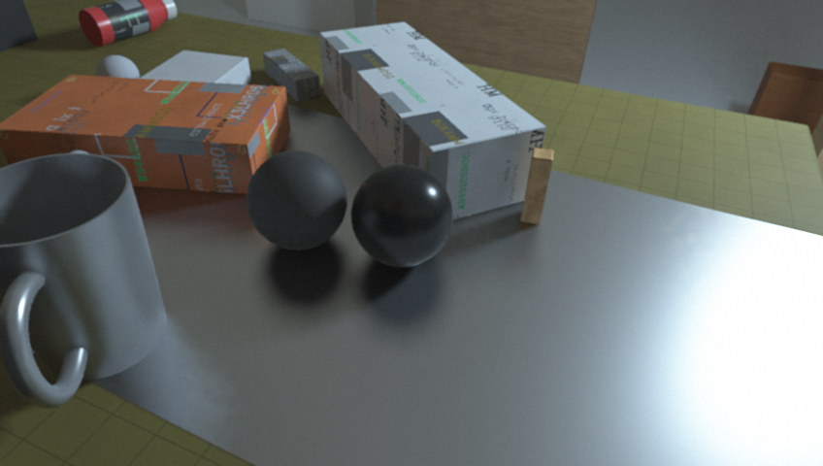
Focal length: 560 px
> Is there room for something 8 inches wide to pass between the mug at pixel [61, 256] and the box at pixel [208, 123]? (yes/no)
no
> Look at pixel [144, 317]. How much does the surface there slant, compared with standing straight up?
approximately 4 degrees
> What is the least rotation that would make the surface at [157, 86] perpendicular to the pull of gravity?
approximately 0 degrees
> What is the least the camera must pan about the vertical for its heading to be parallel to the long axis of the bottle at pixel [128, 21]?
approximately 33 degrees
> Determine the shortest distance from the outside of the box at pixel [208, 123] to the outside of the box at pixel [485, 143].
approximately 2 inches
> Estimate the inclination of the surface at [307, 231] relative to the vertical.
approximately 4 degrees
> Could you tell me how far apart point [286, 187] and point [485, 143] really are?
approximately 6 inches
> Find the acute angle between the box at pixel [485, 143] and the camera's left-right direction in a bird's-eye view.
approximately 65 degrees
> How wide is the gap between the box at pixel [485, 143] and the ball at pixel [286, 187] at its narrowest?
approximately 2 inches
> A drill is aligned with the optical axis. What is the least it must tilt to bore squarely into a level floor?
approximately 52 degrees
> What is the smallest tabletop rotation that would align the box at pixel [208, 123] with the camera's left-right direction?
approximately 5 degrees
